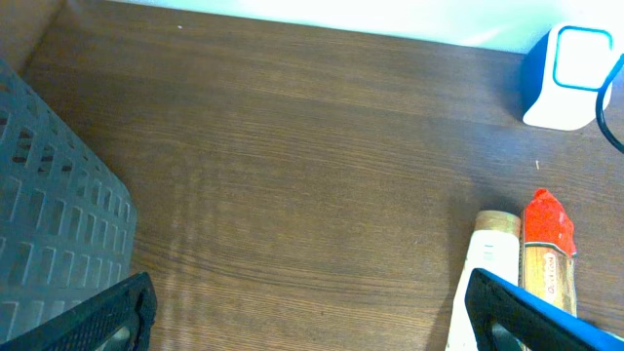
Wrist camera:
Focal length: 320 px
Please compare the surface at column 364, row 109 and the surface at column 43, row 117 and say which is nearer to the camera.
surface at column 43, row 117
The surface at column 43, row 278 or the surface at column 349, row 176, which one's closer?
surface at column 43, row 278
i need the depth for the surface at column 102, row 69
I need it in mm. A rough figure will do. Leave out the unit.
496
